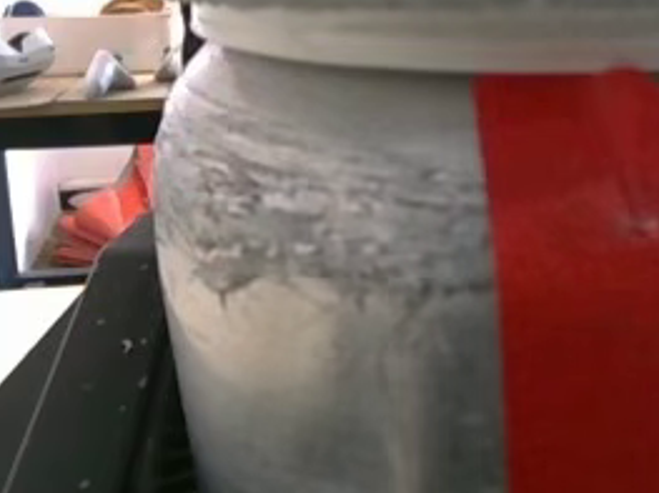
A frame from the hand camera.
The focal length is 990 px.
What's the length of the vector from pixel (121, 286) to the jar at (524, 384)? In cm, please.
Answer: Roughly 3 cm in a straight line.
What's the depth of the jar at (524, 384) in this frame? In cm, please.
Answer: I'd estimate 6 cm.
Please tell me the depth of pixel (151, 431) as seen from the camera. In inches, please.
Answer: Estimated at 3 in.
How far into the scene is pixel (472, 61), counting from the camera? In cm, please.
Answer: I'd say 6 cm.
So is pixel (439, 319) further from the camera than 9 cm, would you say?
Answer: no
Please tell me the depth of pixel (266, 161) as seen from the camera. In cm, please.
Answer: The depth is 6 cm.
